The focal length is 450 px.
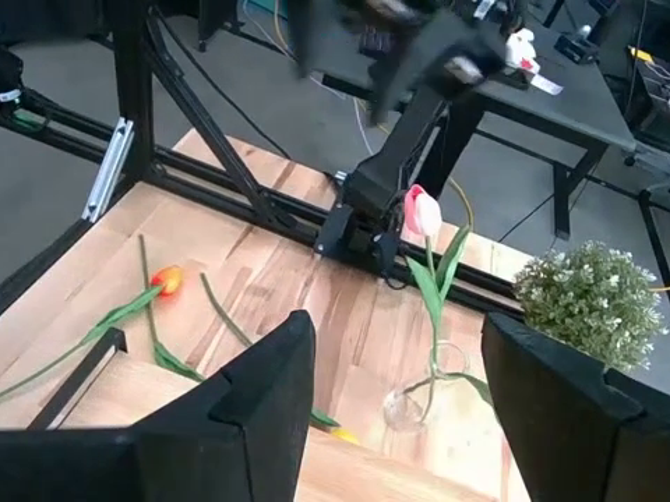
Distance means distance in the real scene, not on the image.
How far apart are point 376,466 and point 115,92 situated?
2341 millimetres

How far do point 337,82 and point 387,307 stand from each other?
58.1 cm

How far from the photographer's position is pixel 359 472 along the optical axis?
37.5 cm

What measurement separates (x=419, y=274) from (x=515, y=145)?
2766 mm

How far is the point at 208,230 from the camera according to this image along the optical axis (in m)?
0.70

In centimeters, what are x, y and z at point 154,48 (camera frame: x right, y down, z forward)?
(-22.2, -25.1, 57.1)

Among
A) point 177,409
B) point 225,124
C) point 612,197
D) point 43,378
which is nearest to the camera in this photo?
point 177,409

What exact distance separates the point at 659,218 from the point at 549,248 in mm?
1059

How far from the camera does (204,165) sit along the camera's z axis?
0.76 m

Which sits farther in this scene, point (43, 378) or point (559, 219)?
point (559, 219)

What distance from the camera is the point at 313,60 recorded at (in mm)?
220

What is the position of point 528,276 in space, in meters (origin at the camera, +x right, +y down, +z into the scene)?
(0.264, 0.035, 0.603)

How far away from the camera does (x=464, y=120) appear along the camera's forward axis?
104.6 cm

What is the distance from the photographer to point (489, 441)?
58.0cm

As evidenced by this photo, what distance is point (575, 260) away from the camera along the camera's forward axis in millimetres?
564

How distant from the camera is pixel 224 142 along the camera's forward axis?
2.132 ft

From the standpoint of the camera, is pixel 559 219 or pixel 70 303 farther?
pixel 559 219
